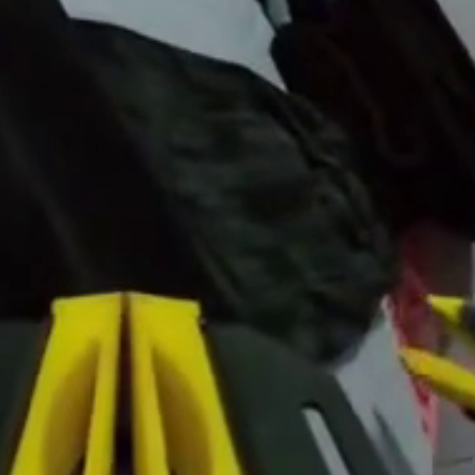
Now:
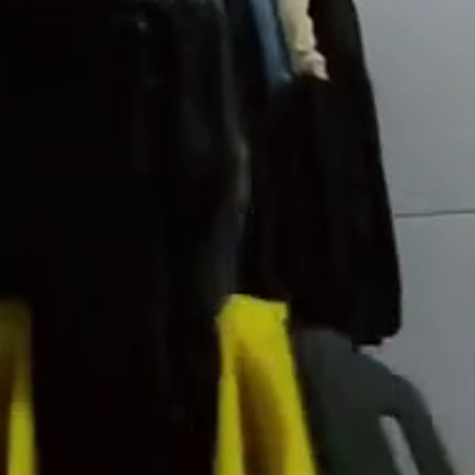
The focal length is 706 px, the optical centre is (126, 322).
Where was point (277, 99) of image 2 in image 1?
[335, 4]
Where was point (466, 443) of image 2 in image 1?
out of view
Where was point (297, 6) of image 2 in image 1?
out of view
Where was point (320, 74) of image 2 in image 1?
out of view
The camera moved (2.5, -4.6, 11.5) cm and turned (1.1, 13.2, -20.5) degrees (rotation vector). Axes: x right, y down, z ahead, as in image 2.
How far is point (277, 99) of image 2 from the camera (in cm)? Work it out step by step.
Same point in image 1: (335, 4)
Lens distortion: too large to triangulate
Depth by eye: about 80.8 cm
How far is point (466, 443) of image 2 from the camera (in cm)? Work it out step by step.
Same point in image 1: out of view, so can't triangulate
Depth by eye: about 104.9 cm
